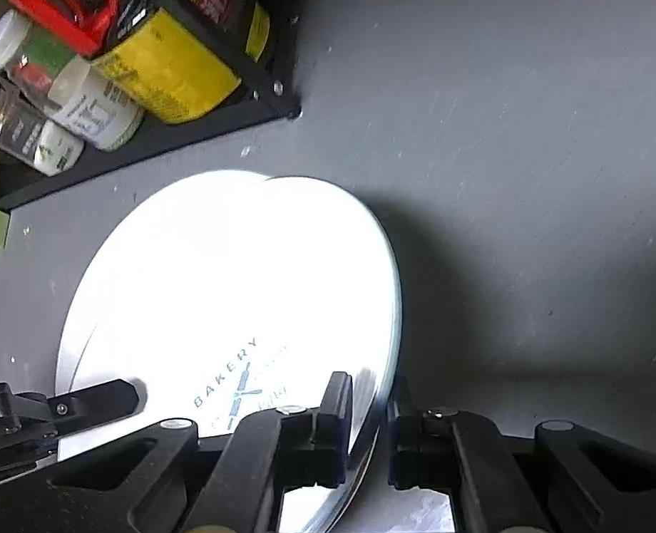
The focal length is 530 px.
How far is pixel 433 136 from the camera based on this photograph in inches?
10.38

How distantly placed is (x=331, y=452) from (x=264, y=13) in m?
0.287

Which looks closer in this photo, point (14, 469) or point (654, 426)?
point (654, 426)

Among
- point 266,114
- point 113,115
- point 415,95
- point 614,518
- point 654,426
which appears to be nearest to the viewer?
point 614,518

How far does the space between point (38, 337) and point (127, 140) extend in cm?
17.5

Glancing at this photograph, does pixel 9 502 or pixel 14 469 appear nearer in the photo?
pixel 9 502

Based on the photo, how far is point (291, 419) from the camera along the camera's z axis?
0.329ft

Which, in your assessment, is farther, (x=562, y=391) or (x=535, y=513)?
(x=562, y=391)

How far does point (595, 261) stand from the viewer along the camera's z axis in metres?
0.208

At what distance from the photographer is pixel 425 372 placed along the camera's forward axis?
232mm

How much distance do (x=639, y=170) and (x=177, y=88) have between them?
250 millimetres

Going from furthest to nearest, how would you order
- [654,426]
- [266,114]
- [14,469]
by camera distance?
[266,114] → [14,469] → [654,426]

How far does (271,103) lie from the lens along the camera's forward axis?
29.9 centimetres

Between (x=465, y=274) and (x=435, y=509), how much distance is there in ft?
0.351

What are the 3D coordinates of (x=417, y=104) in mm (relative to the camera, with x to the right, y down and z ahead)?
(47, -88, 274)

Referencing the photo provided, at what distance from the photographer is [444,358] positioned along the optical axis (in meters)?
0.229

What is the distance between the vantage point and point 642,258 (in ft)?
0.648

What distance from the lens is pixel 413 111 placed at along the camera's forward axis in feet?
0.899

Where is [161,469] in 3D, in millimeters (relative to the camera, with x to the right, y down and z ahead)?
(-26, 31, 74)

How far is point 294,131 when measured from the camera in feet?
1.019

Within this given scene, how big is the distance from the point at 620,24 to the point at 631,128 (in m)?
0.066

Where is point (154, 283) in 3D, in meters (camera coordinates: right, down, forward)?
(-0.083, 0.008, 0.245)

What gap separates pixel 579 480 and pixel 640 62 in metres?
0.235
